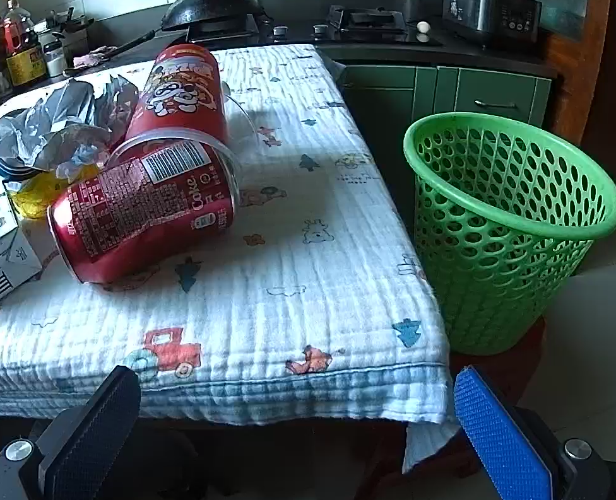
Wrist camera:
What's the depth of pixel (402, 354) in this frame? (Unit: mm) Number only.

188

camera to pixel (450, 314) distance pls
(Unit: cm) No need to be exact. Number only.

45

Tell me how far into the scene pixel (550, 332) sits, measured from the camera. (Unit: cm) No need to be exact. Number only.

111

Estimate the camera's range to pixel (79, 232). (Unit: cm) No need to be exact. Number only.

19

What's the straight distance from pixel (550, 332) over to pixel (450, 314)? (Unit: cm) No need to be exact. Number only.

94

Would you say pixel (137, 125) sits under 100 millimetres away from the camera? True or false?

false

